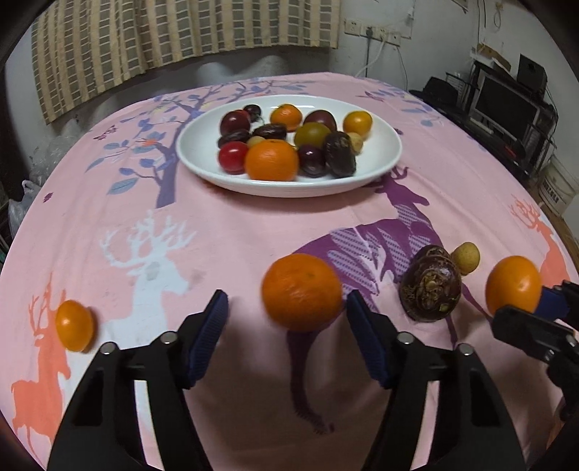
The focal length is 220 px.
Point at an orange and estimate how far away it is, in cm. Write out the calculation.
Location: (300, 287)
Edges: (262, 296), (341, 289)
Apparent size = sqrt((341 - 262)**2 + (296 - 289)**2) = 79 px
Actual size ~ 4.1 cm
Distance from the camera = focal length * actual size / apparent size = 220 * 4.1 / 79 = 11.4 cm
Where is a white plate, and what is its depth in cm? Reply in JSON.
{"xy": [198, 151], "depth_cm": 22.5}
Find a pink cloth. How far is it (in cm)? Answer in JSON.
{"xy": [95, 239], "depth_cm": 16.0}
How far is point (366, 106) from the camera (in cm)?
36.9
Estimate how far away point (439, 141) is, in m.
0.29
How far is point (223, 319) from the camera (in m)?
0.11
